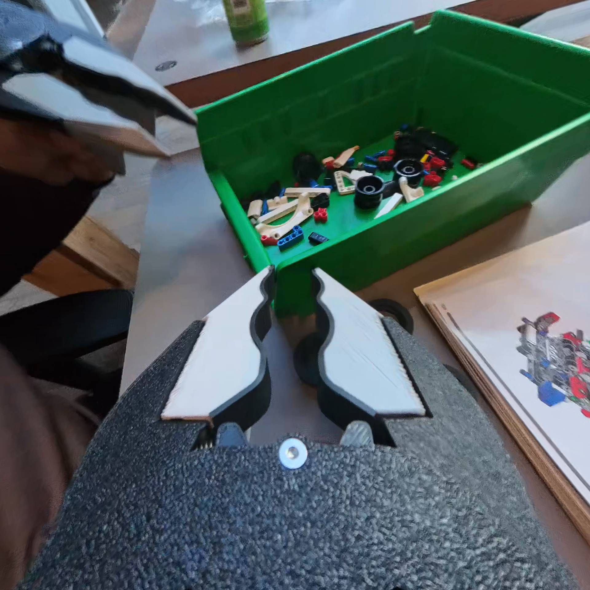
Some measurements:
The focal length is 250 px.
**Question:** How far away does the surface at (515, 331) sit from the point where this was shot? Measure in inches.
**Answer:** I'd say 7.2 inches.

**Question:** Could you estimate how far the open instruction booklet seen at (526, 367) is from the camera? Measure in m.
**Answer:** The open instruction booklet seen at (526, 367) sits about 0.169 meters away.

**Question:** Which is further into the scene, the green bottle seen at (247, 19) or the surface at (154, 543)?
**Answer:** The green bottle seen at (247, 19), I'd say.

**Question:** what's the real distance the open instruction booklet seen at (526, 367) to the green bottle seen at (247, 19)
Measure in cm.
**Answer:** 51.3 centimeters

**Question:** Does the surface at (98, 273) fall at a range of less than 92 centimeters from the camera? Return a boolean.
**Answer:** True

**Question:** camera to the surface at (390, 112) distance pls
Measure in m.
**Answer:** 0.308 meters.

